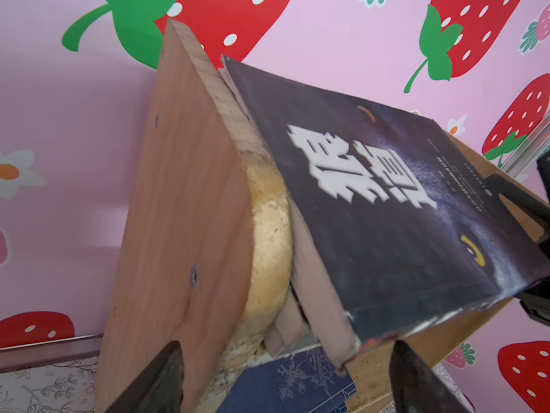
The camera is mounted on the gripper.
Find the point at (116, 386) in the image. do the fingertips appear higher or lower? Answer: higher
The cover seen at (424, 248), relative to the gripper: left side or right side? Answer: right
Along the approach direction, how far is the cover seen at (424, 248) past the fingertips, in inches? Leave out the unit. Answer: 1.7
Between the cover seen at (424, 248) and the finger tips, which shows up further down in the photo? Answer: the finger tips
